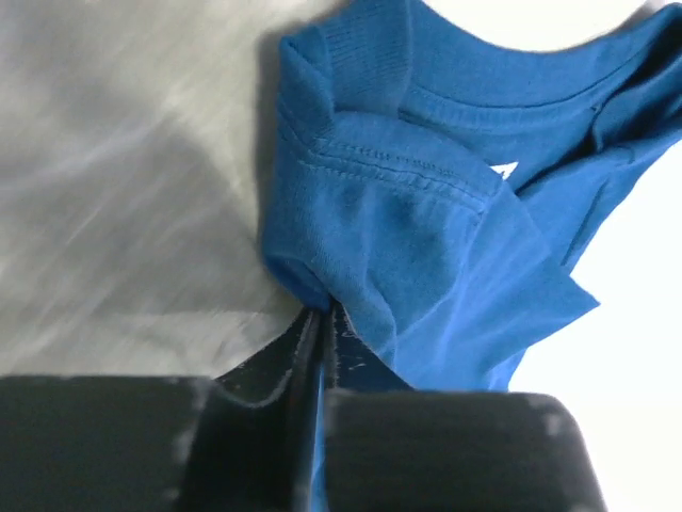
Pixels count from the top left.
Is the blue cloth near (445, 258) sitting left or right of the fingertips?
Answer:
right
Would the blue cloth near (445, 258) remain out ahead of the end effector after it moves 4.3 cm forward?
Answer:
no
